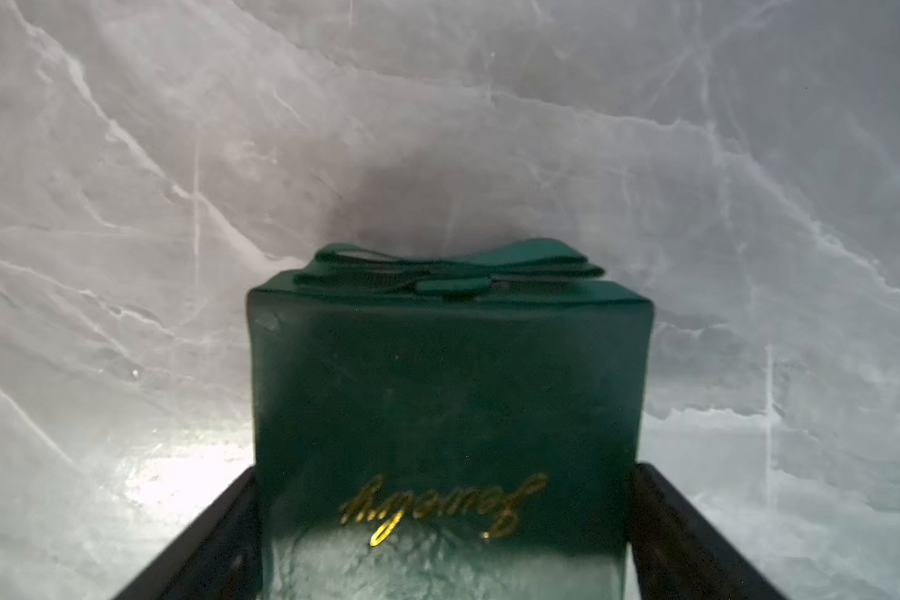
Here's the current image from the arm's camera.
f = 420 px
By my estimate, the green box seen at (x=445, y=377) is three inches from the camera.
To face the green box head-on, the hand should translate zero inches to the left and one inch up.
